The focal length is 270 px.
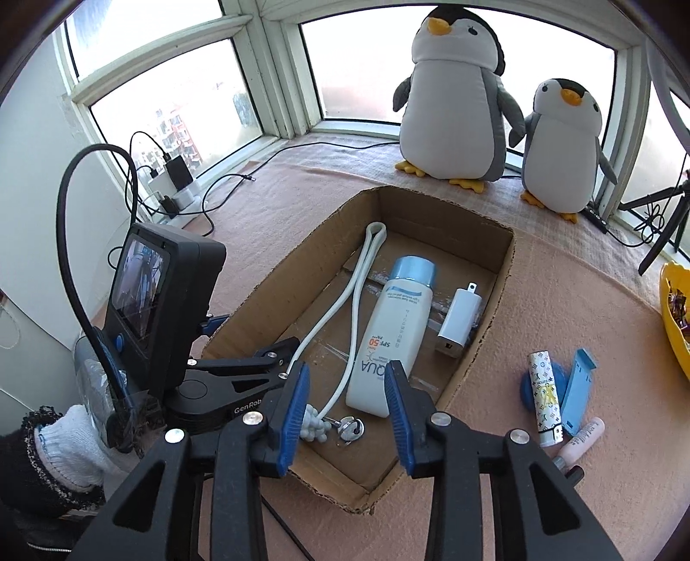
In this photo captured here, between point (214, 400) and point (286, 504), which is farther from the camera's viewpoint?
point (286, 504)

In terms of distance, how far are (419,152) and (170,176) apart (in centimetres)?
44.9

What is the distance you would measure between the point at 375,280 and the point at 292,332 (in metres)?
0.098

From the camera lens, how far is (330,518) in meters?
0.157

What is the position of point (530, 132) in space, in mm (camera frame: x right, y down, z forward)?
(262, -239, 255)

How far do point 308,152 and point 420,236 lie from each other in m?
0.367

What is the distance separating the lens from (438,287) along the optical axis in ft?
0.840

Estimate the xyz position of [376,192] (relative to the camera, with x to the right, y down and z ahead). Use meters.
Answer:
(0.034, -0.121, 0.282)

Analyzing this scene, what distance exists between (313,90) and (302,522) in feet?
2.536

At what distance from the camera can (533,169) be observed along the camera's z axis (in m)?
0.282

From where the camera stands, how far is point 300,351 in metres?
0.227

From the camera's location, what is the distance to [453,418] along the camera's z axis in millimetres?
75

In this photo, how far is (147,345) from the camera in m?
0.095

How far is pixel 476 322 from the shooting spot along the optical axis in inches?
8.50

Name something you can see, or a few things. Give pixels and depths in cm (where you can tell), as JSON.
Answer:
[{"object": "white sunscreen bottle", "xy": [395, 331], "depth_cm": 20.5}, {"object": "open cardboard box", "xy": [492, 297]}, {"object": "key ring", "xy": [351, 427]}, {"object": "white charger plug", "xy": [459, 322], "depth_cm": 19.3}, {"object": "pink tube", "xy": [579, 439]}, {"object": "white cord", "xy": [354, 302]}]

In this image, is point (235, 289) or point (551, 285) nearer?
point (551, 285)

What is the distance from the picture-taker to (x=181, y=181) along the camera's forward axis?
407mm

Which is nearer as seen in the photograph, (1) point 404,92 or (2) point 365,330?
(2) point 365,330
